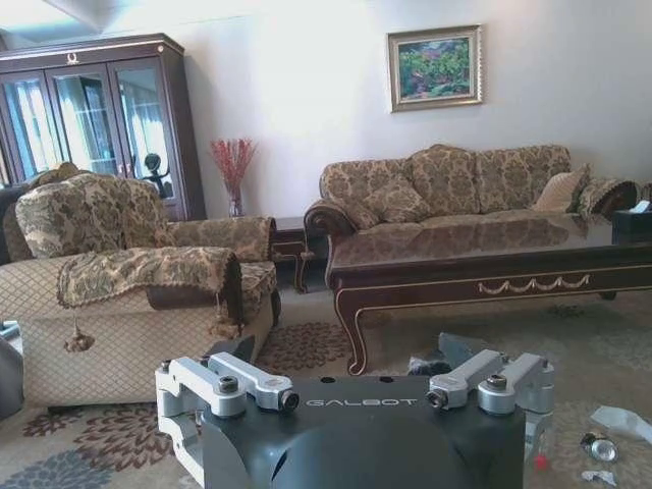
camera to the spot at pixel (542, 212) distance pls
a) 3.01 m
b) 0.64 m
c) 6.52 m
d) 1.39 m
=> a
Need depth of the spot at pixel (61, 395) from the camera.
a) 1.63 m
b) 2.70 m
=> a
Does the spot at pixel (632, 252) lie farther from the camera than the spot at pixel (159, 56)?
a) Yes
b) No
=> b
